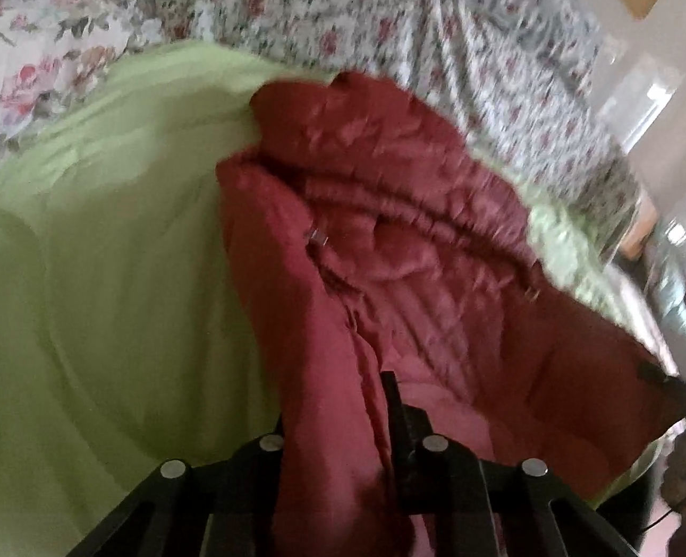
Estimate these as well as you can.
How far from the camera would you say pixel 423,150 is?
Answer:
35.9 centimeters.
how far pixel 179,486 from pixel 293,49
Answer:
60.2 centimeters.
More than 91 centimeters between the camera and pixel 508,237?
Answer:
No.
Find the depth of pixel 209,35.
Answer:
40.8 centimeters.
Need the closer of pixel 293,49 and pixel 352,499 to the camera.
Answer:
Pixel 352,499.
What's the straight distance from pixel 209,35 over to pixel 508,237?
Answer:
57.8 centimeters.
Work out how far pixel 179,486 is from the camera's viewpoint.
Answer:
6.0 centimeters.
